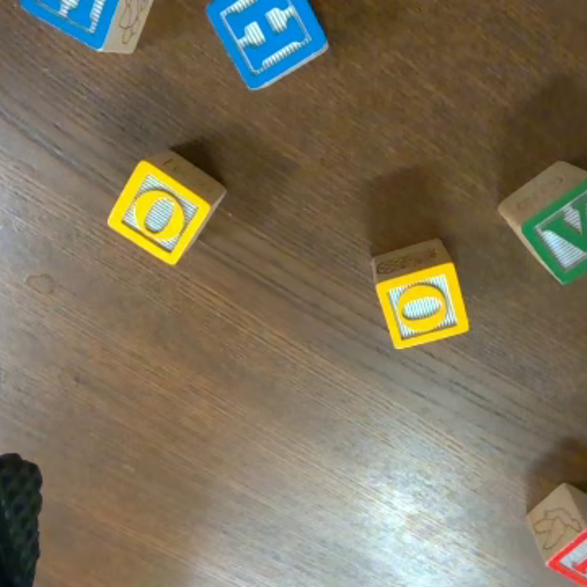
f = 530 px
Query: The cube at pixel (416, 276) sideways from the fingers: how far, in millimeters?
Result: It's 45 millimeters to the right.
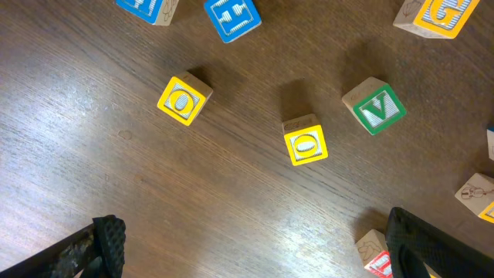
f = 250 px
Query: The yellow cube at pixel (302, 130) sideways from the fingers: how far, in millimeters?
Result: It's 45 millimeters to the right.
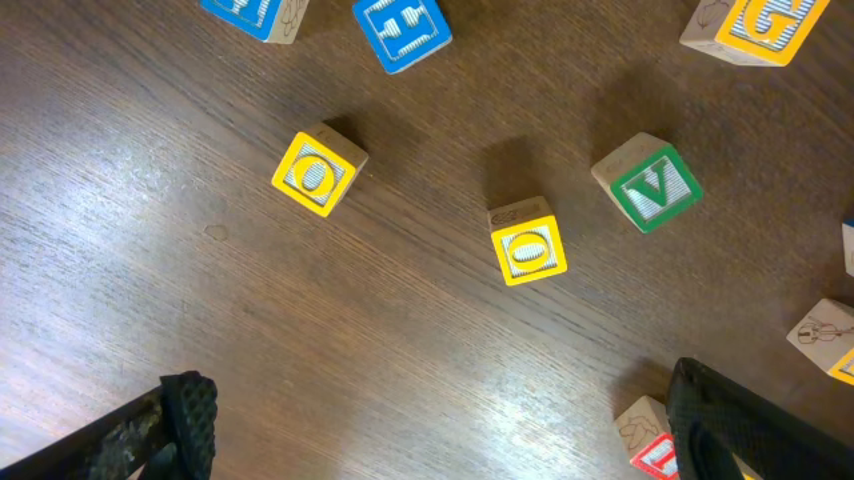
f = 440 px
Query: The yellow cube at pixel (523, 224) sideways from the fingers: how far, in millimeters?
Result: It's 45 millimeters to the right.
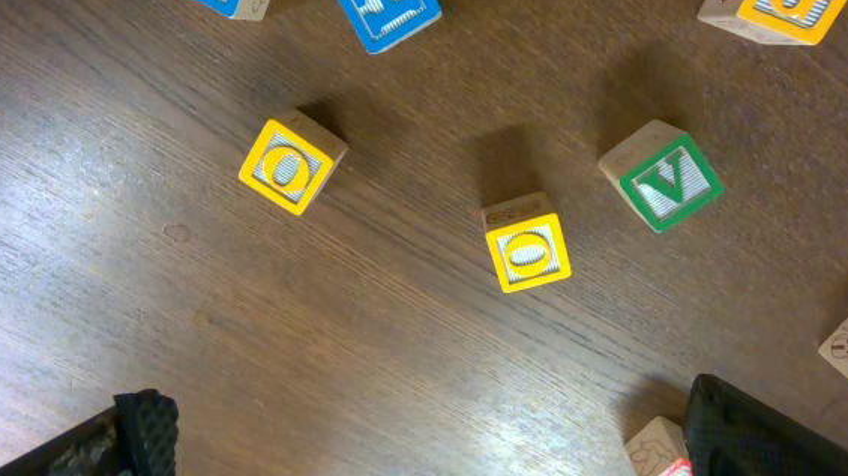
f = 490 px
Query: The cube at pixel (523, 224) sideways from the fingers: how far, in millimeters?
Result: It's 45 millimeters to the right.
